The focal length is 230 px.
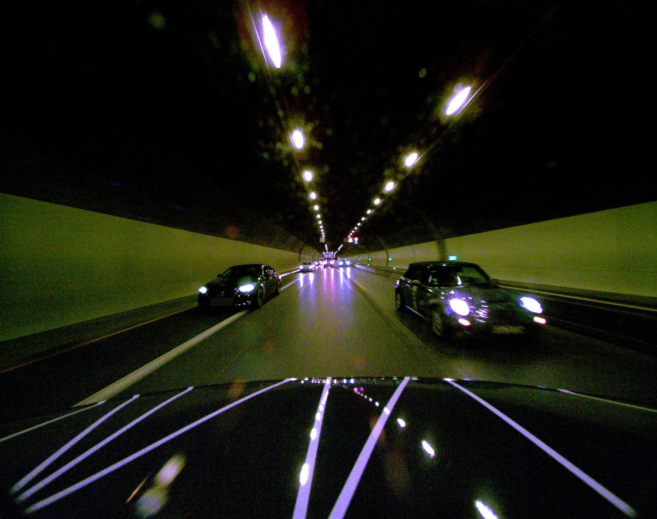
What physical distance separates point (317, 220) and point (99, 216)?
1074 inches

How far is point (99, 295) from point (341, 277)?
619 inches

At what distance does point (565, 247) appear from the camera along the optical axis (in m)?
9.88

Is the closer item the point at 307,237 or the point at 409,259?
the point at 409,259

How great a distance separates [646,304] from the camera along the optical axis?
6524mm

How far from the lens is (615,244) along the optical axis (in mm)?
8131

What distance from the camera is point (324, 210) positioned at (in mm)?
29229

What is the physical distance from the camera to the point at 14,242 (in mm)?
4959

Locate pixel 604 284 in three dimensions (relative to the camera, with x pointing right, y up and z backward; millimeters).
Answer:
(9972, -798, -8379)

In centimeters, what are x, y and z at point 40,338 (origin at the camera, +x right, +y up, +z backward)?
(-639, -170, -509)

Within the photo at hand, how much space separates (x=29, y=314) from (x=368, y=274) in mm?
21444

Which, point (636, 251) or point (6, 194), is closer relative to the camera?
point (6, 194)

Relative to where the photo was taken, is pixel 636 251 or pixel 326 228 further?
pixel 326 228

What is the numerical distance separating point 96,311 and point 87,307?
25 centimetres

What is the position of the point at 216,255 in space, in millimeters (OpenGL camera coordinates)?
(-6682, 360, -13547)

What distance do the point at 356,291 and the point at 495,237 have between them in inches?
371

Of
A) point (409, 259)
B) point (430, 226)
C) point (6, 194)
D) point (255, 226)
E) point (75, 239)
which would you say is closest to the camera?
point (6, 194)

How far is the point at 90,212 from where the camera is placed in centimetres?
630

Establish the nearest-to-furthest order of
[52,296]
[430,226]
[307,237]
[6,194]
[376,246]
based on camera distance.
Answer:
[6,194] < [52,296] < [430,226] < [307,237] < [376,246]

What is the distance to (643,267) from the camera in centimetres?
739

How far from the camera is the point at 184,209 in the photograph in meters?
9.86

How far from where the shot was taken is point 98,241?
671 centimetres

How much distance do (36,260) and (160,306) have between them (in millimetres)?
3766
